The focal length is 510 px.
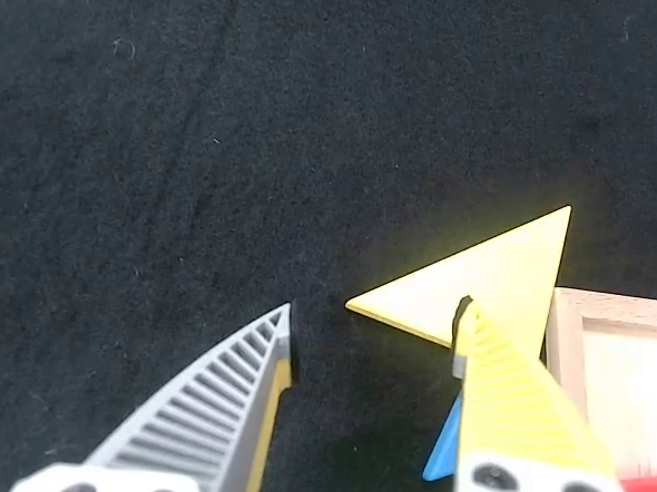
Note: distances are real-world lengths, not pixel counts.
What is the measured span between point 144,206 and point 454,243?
0.11m

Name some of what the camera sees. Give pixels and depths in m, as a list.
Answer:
- tray (564,335): 0.174 m

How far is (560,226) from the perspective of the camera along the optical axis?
0.18 m

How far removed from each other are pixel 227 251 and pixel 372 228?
5.1 cm

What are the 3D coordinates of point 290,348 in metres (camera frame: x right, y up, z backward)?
(-0.009, -0.024, -0.121)

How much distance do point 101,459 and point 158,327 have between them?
83mm

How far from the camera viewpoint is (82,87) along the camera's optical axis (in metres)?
0.18

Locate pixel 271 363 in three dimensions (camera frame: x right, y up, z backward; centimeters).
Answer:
(-1.3, -2.6, -11.3)

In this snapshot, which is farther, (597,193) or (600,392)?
(597,193)

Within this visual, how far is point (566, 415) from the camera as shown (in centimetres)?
9.3

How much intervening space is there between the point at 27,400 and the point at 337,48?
163 millimetres

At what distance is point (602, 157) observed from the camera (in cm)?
20.0

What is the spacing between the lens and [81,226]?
0.17m

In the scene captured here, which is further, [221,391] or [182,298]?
[182,298]

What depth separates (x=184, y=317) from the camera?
0.17 meters

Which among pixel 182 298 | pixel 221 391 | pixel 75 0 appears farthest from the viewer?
pixel 75 0

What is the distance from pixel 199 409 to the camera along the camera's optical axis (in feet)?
0.32

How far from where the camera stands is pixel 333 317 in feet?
0.56
